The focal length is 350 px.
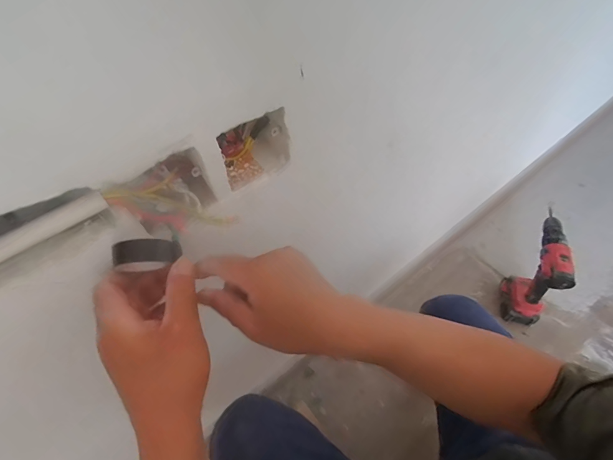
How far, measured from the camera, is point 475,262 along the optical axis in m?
0.96

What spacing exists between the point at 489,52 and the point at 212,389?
144.0 centimetres

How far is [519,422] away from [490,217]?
0.82m

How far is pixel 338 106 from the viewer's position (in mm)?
1358

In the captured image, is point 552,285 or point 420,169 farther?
point 420,169

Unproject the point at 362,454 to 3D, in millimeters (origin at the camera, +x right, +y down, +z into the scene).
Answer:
(119, 477, 743)

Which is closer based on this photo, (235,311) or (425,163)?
(235,311)

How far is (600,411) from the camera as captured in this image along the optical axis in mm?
267

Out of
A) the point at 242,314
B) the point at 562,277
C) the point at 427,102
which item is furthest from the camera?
the point at 427,102

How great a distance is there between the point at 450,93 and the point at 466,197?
580mm

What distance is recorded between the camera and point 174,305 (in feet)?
0.86

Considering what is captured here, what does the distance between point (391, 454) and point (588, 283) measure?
645 millimetres

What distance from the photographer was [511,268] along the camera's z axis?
94.6cm

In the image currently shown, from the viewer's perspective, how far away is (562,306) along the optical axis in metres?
0.87

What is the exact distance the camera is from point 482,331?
1.126 feet

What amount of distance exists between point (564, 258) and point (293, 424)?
0.61 m

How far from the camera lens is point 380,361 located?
0.980 ft

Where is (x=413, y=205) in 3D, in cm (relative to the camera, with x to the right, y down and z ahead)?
(60.7, -14.0, 198.3)

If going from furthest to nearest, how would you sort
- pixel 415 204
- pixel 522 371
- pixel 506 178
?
pixel 415 204
pixel 506 178
pixel 522 371

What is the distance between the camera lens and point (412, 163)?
1871mm

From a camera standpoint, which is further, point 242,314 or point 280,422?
point 280,422

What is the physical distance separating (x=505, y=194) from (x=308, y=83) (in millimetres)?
679

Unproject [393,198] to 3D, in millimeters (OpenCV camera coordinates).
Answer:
(504, -183, 2025)
